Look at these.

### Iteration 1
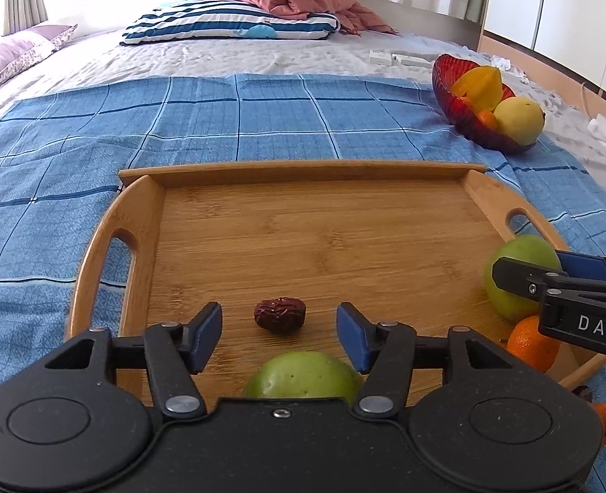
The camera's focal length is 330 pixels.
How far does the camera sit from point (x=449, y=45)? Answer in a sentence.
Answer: In this image, the depth of point (x=449, y=45) is roughly 1.178 m.
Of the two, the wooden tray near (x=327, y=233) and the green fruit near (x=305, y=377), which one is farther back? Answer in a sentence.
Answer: Of the wooden tray near (x=327, y=233) and the green fruit near (x=305, y=377), the camera is farther from the wooden tray.
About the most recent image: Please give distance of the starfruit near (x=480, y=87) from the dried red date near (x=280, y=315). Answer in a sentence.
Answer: The dried red date near (x=280, y=315) lies at a distance from the starfruit near (x=480, y=87) of about 0.492 m.
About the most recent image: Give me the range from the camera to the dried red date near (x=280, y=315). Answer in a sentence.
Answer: From the lens, the dried red date near (x=280, y=315) is about 0.177 m away.

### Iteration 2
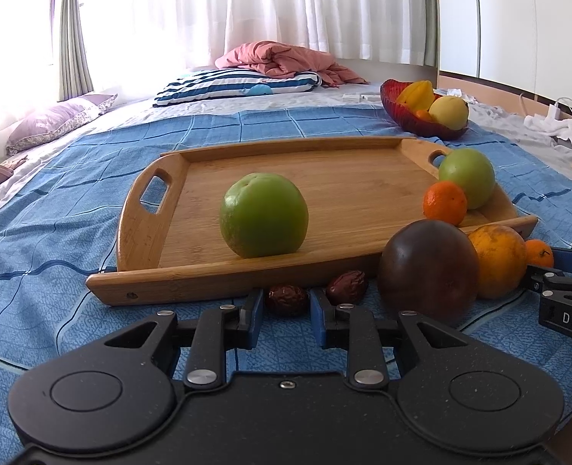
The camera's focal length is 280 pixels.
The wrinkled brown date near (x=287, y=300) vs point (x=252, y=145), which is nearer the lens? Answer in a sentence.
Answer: Between the wrinkled brown date near (x=287, y=300) and point (x=252, y=145), the one closer to the camera is the wrinkled brown date near (x=287, y=300).
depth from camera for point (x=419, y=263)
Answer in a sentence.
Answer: By my estimate, point (x=419, y=263) is 0.132 m from the camera.
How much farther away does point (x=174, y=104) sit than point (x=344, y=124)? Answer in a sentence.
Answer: Taking point (x=344, y=124) as the reference, point (x=174, y=104) is farther away by 0.502 m.

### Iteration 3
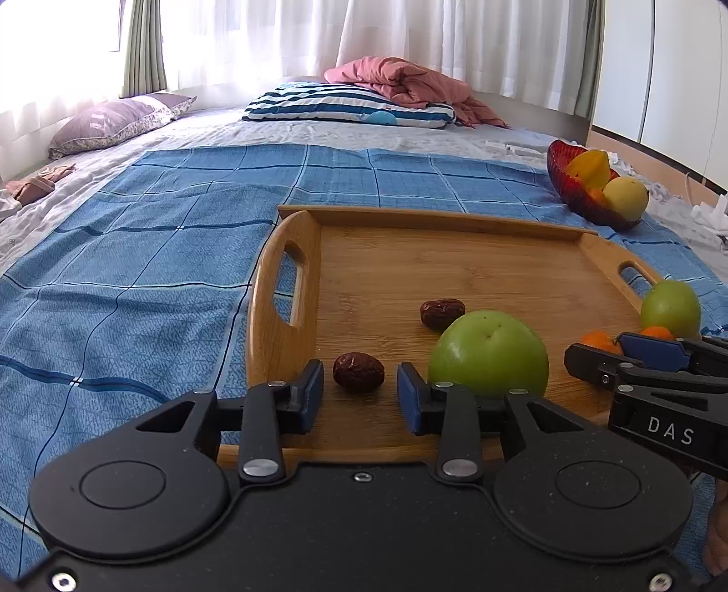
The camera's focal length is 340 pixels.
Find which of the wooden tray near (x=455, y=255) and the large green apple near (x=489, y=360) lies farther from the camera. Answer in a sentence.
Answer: When the wooden tray near (x=455, y=255) and the large green apple near (x=489, y=360) are compared by camera distance, the farther is the wooden tray.
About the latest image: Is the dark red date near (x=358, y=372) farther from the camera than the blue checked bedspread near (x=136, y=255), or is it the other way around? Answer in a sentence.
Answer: Checking the dark red date near (x=358, y=372) against the blue checked bedspread near (x=136, y=255), the farther from the camera turns out to be the blue checked bedspread.
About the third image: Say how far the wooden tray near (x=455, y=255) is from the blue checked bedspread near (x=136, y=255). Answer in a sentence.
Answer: The direct distance between the wooden tray near (x=455, y=255) and the blue checked bedspread near (x=136, y=255) works out to 0.301 m.
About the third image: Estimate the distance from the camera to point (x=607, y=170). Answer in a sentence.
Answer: Point (x=607, y=170) sits 0.461 m from the camera.
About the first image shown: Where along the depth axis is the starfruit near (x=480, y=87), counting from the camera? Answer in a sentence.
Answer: The starfruit near (x=480, y=87) is at a depth of 0.433 m.
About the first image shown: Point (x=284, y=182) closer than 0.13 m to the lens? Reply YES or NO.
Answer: NO
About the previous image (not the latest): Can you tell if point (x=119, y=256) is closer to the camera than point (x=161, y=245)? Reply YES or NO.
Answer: YES
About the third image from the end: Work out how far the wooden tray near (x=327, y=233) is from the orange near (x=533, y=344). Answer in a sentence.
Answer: distance from the wooden tray near (x=327, y=233) to the orange near (x=533, y=344) is roughly 0.168 m
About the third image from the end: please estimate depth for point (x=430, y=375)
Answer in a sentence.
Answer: Relative to the camera, point (x=430, y=375) sits at a depth of 0.172 m.
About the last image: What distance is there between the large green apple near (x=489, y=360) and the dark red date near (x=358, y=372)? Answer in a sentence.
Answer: The distance of the large green apple near (x=489, y=360) from the dark red date near (x=358, y=372) is about 0.065 m.
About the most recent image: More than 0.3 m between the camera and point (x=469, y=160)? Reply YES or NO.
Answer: YES
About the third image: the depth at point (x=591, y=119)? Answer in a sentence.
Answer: By my estimate, point (x=591, y=119) is 1.336 m from the camera.
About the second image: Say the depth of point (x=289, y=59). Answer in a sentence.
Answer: Measured from the camera, point (x=289, y=59) is 1.023 m away.
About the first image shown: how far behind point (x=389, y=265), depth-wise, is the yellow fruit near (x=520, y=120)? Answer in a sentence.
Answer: Compared with point (x=389, y=265), the yellow fruit near (x=520, y=120) is farther from the lens by 0.160 m.
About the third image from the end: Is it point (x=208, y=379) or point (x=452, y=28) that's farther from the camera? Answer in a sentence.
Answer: Ranking point (x=208, y=379) and point (x=452, y=28) by depth, the farther comes out as point (x=452, y=28).
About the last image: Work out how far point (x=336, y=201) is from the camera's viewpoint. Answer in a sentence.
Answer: Looking through the camera, point (x=336, y=201) is about 0.396 m away.
